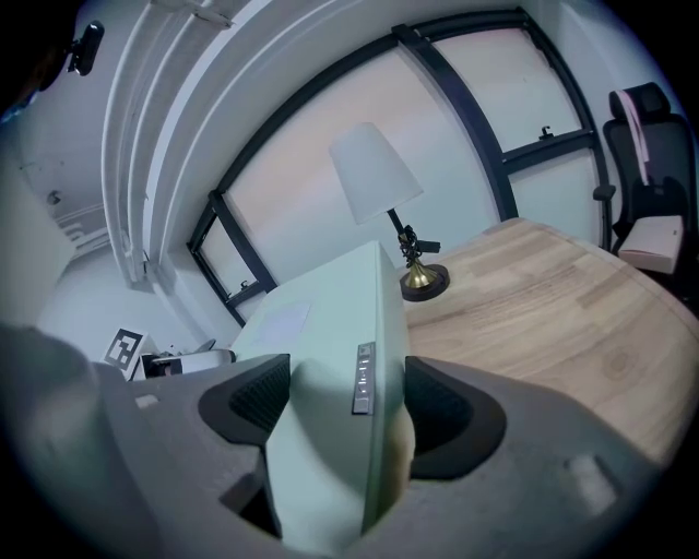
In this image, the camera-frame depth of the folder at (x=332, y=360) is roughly 92 mm.
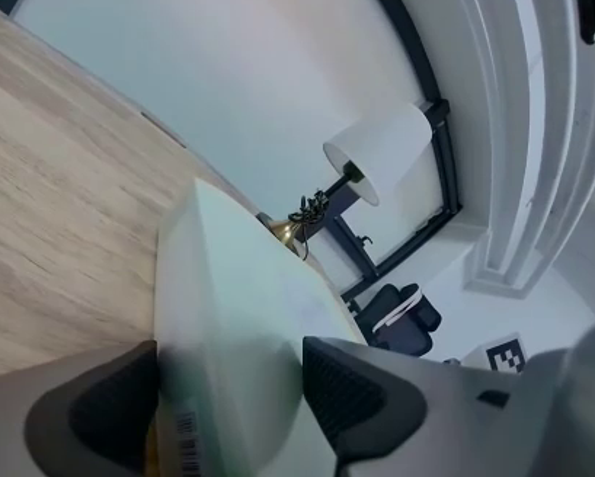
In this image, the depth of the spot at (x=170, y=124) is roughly 640 mm.
